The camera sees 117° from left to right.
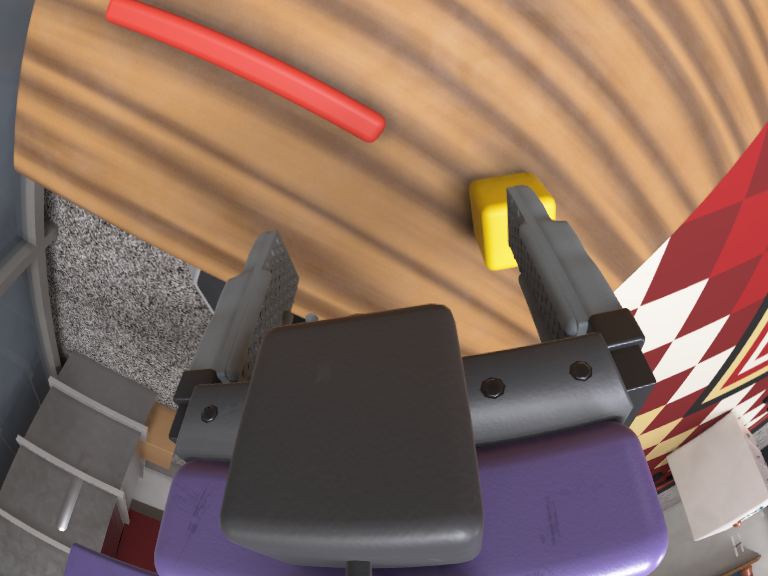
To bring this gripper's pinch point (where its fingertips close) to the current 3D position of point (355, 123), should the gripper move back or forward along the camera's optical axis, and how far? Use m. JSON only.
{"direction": "forward", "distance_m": 0.103}

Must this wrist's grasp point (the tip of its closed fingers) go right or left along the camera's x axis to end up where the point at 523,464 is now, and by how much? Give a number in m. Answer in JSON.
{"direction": "right", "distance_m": 0.018}

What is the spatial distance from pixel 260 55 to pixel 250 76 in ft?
0.057

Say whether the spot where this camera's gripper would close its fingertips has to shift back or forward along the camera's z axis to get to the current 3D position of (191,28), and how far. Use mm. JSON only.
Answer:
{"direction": "forward", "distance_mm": 49}

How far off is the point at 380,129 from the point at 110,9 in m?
0.249

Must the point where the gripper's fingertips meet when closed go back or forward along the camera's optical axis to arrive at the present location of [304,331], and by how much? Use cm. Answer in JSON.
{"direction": "back", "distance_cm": 9.9}

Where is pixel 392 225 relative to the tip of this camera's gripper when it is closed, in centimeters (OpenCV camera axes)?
(0.3, -3.4, 17.9)

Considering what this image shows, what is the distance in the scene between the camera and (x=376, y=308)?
0.399 meters

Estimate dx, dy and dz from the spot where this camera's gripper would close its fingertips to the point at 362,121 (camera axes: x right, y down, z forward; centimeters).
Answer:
(-2.0, -10.0, 10.2)

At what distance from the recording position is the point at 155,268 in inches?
51.64

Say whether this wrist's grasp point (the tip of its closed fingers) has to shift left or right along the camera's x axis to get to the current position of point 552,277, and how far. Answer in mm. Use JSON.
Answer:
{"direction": "right", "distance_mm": 43}

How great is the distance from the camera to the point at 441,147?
28.8cm

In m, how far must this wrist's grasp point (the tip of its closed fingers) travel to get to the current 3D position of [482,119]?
0.175

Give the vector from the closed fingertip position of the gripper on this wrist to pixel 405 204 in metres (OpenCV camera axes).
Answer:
(0.014, -0.050, 0.165)

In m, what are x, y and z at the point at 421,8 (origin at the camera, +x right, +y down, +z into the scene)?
(0.027, -0.200, 0.218)

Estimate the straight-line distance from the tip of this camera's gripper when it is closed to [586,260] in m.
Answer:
0.080

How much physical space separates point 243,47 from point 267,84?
3.5 cm

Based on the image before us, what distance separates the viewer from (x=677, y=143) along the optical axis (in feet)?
0.869

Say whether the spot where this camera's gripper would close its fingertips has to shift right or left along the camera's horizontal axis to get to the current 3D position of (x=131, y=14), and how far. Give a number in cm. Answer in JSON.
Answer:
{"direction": "left", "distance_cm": 19.8}

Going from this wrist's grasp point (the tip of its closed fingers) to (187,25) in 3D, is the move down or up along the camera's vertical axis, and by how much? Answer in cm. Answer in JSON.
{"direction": "up", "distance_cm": 17.1}
